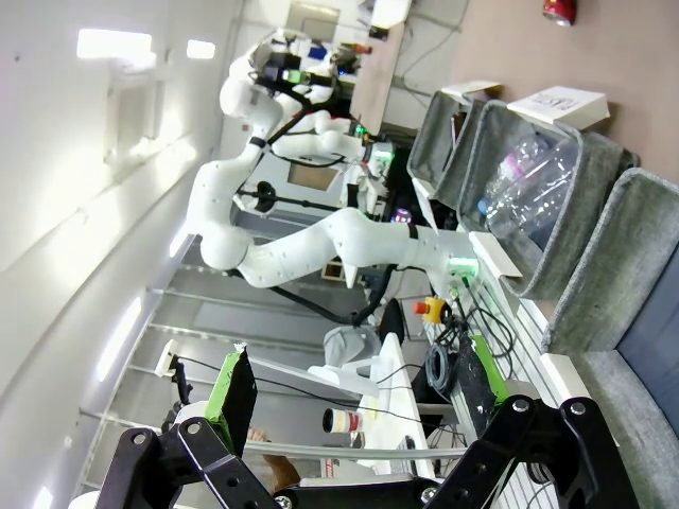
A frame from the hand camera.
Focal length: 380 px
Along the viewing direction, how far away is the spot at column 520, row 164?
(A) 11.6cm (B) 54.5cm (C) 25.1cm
B
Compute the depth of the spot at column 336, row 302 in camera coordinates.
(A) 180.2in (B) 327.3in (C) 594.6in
A
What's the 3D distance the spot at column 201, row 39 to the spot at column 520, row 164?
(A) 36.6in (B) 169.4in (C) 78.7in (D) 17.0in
B
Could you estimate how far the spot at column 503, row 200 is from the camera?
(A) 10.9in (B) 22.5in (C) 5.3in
B
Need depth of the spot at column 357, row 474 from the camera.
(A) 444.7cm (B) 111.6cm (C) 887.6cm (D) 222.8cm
B
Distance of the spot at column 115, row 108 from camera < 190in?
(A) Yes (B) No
A
